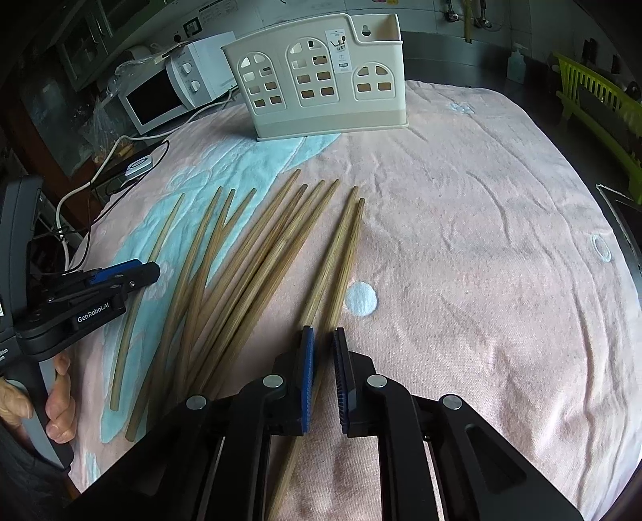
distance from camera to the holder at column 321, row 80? 204 mm.
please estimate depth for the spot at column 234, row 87 685 mm.
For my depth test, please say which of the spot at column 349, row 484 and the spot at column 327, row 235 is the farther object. The spot at column 327, row 235.
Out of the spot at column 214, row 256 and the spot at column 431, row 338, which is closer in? The spot at column 431, row 338.
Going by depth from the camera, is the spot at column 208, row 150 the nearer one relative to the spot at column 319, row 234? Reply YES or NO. NO.
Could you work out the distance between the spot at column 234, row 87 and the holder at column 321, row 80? 751 mm.
